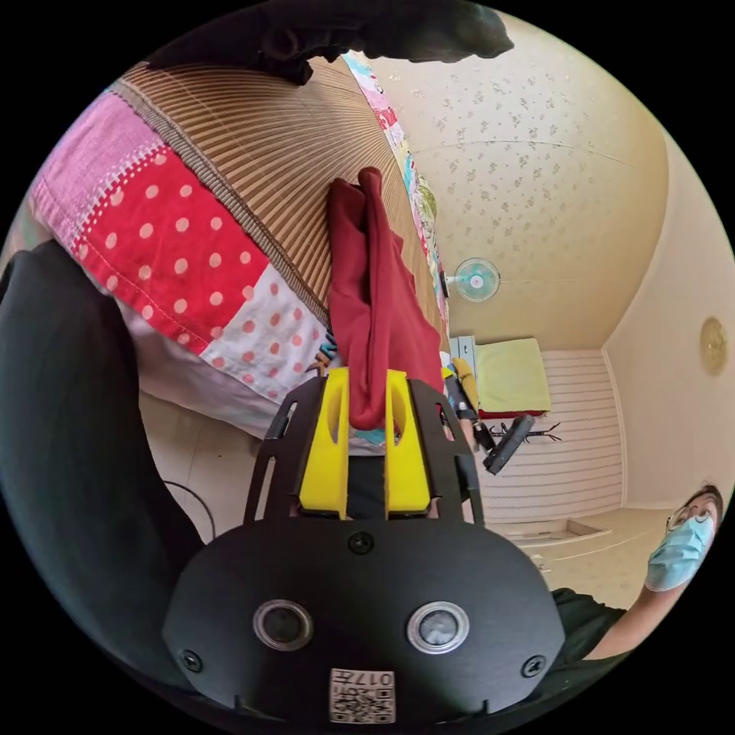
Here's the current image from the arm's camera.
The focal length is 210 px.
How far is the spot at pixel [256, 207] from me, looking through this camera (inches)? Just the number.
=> 5.6
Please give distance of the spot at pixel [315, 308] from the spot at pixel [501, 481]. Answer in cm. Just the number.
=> 360.3
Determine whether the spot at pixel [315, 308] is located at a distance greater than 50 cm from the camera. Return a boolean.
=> false
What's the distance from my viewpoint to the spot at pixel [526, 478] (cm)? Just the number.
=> 253.3
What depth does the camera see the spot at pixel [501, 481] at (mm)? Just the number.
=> 2676
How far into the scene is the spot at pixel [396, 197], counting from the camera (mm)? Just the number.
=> 664
